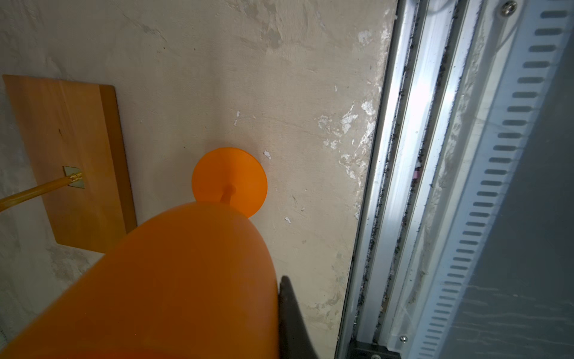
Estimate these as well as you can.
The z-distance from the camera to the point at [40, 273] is 0.362 m.
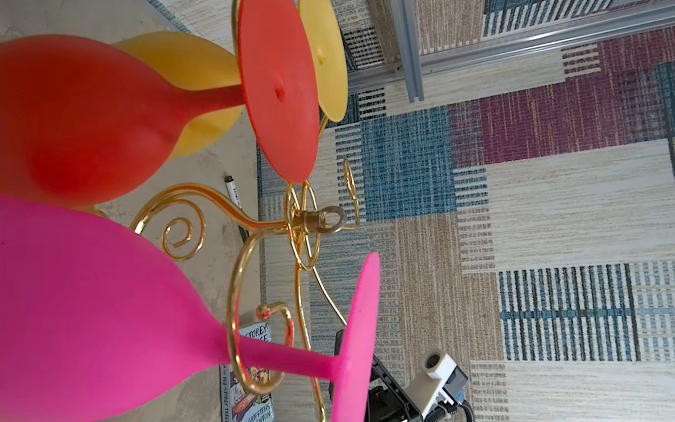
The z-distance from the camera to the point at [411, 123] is 0.844 m.
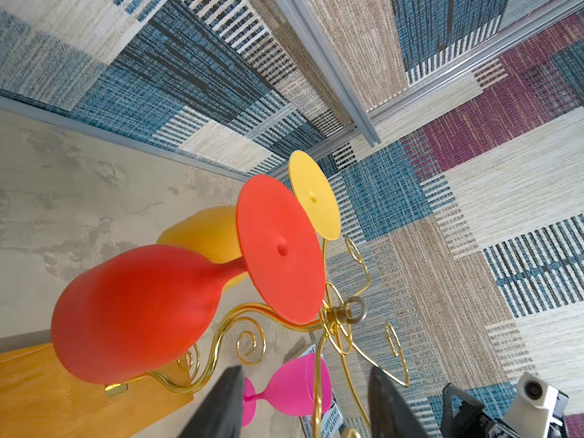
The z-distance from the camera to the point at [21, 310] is 0.327 m.
